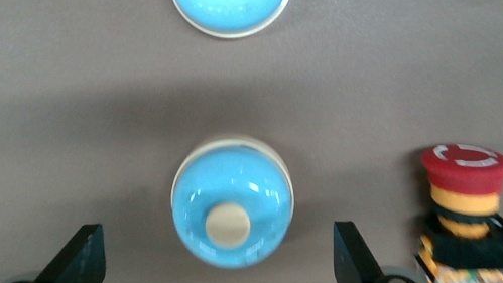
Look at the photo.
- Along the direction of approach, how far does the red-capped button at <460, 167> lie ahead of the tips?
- 15 mm
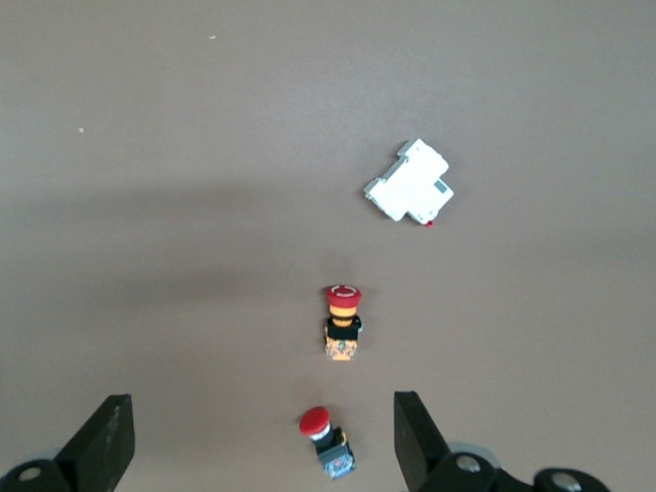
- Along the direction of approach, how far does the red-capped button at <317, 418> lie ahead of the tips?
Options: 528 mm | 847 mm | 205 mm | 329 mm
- 329 mm
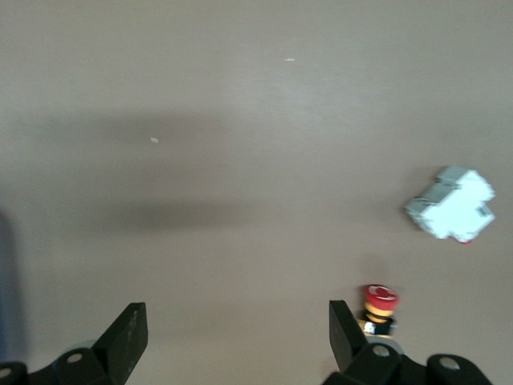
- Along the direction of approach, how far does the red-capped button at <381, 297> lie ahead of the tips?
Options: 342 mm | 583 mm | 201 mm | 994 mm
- 201 mm
